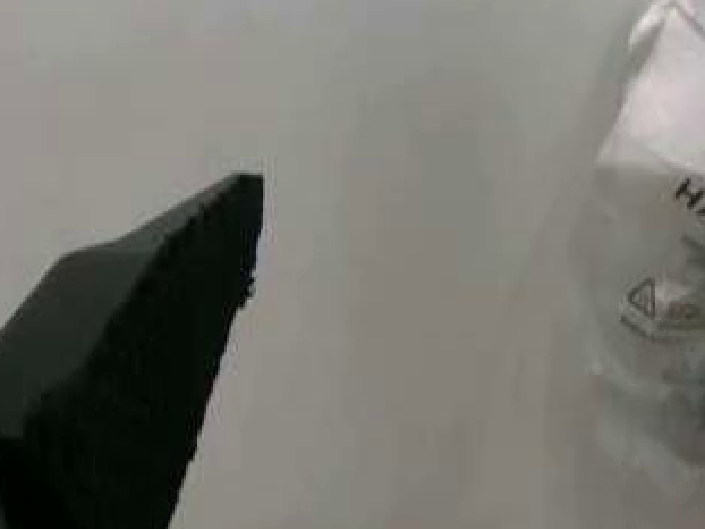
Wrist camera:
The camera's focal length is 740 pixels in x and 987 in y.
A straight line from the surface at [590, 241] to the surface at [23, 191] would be 39 centimetres long.
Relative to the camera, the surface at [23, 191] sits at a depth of 56 centimetres.
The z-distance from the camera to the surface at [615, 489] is 52 centimetres.
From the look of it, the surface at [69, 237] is 56 centimetres from the camera.
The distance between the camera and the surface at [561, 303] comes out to 50 centimetres.
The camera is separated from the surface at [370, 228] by 51 centimetres.
